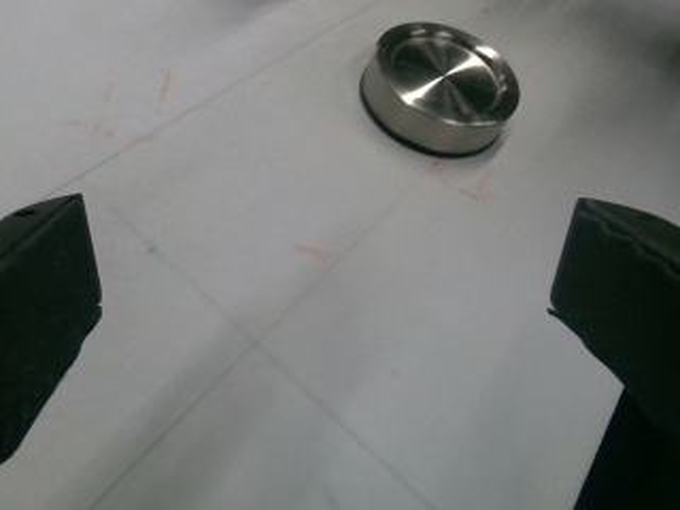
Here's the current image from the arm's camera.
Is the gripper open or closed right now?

It is open.

i need the depth for the lid at pixel x=438, y=88
Give it in cm. No need to be exact. Number only.

21

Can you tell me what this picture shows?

A round, shiny metal object sits on a white surface with faint lines and reddish marks, seen between two dark gripper fingers.

Please give distance of the surface at x=368, y=411 from the lid at pixel x=438, y=88. Give it in cm. No need to be exact. Number only.

15

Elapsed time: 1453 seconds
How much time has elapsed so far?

1453 seconds

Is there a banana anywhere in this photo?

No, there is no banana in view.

which one is more distant the surface at x=368, y=411 or the surface at x=477, y=290

surface at x=477, y=290

